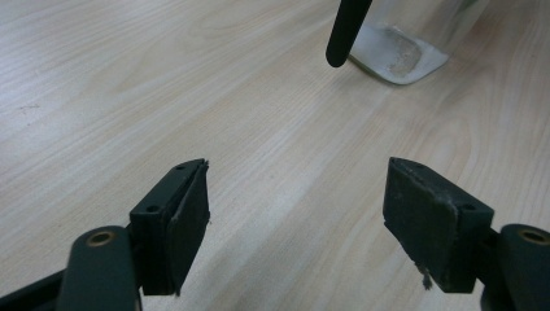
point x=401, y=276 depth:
0.126 metres
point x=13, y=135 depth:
0.154 metres
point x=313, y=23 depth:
0.242 metres
